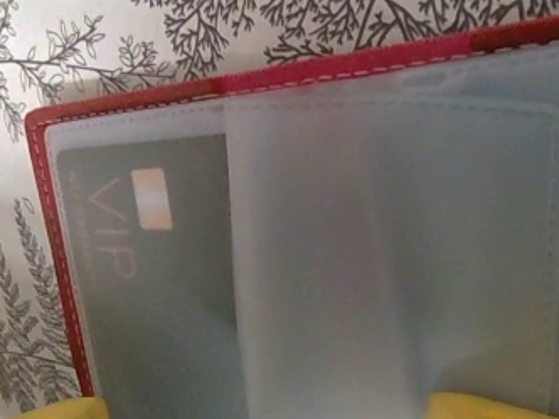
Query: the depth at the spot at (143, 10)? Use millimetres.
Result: 119
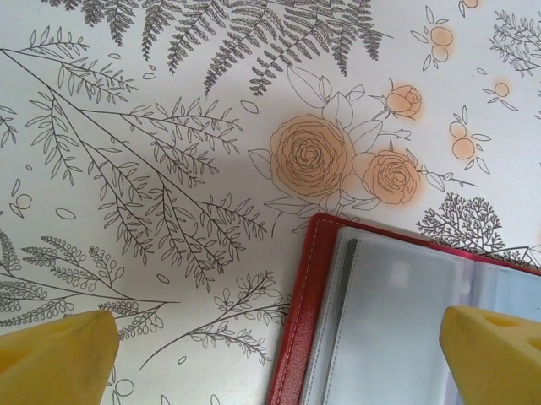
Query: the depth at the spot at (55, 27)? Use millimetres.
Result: 142
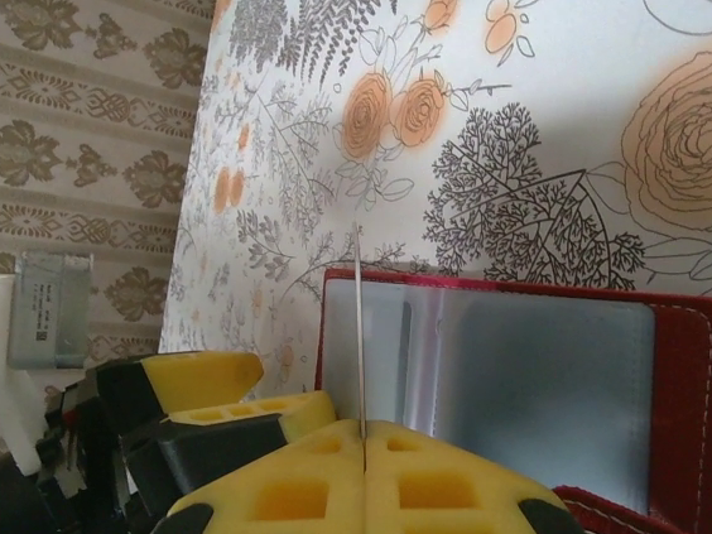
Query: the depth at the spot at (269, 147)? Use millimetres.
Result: 322
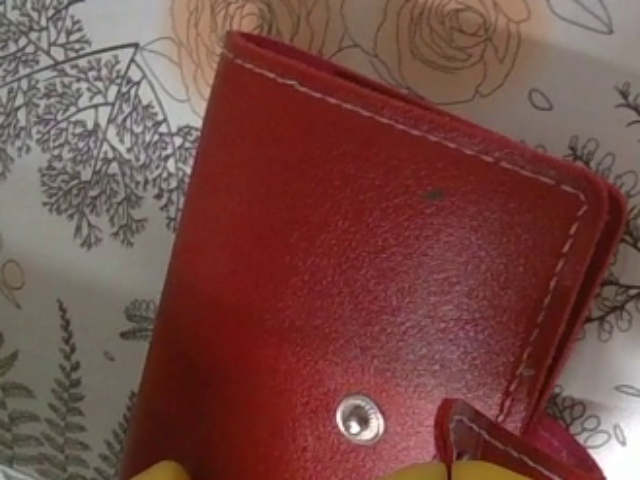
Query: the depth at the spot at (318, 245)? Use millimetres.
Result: 125
